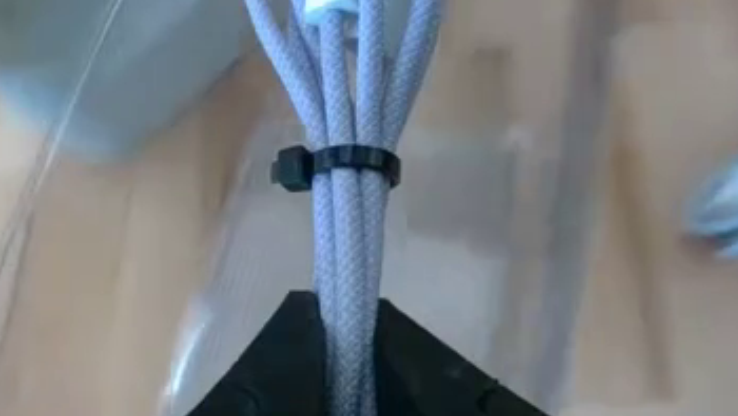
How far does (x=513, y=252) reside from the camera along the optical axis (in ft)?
0.89

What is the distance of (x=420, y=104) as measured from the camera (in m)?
0.30

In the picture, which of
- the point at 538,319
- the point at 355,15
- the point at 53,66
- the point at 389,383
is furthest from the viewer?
the point at 53,66

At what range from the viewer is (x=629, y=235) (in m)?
0.27

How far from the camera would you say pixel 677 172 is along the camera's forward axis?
275mm

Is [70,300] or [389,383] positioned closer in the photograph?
[389,383]

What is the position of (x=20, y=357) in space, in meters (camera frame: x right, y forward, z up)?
(-0.155, 0.285, -0.067)

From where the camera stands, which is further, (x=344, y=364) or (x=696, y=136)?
(x=696, y=136)

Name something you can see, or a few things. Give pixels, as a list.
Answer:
- bundled cable [340, 98]

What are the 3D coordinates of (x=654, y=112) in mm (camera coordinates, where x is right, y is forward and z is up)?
(111, 286, 38)

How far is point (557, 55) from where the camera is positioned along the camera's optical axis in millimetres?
302

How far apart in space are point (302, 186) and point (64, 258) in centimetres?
24.1

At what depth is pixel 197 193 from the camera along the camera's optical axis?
30.5 centimetres

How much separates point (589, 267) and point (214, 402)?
219mm

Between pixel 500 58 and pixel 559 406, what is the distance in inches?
5.76

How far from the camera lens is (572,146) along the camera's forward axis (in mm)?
286

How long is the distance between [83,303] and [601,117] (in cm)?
23.4

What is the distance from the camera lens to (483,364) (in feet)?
0.84
